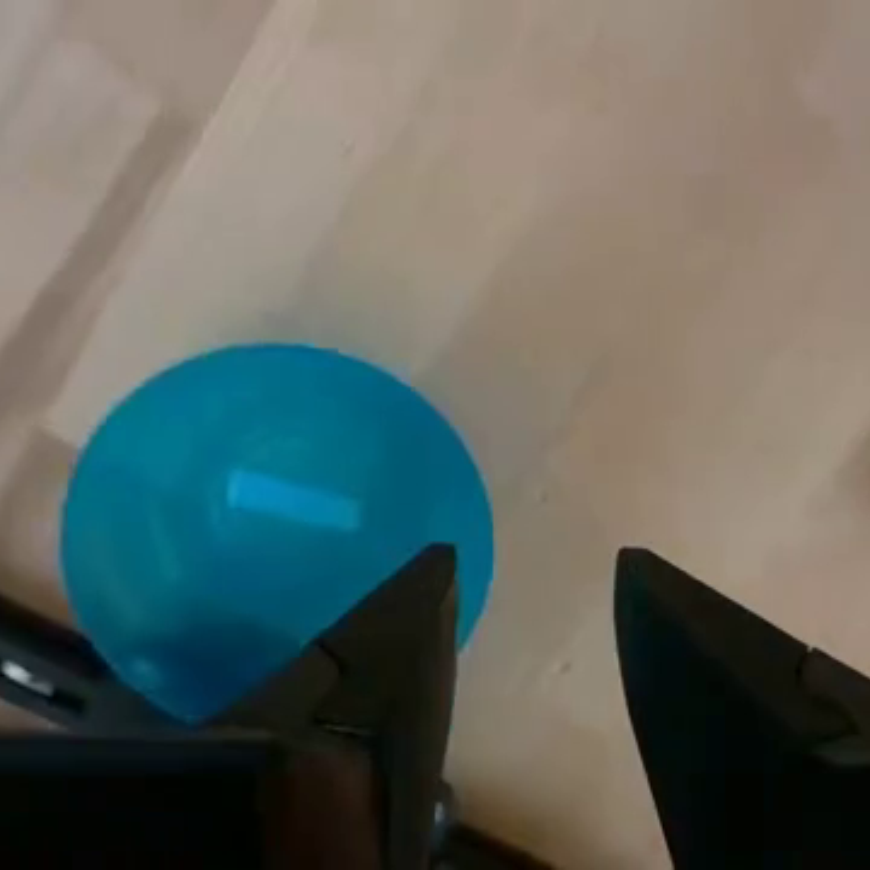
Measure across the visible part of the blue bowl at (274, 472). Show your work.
Real size ≈ 12.9 cm
Edge pixels: (66, 578), (468, 457)
Size in pixels = √((468 - 66)² + (578 - 457)²) = 420 px
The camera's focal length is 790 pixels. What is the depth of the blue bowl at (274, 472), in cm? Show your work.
Distance from the camera = focal length · real size / size in pixels = 790 · 12.9 / 420 = 24.3 cm
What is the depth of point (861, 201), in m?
0.25
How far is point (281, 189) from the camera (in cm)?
23.4
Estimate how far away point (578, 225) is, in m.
0.25
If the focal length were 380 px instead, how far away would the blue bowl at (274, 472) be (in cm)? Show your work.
Distance from the camera = focal length · real size / size in pixels = 380 · 12.9 / 420 = 11.7 cm
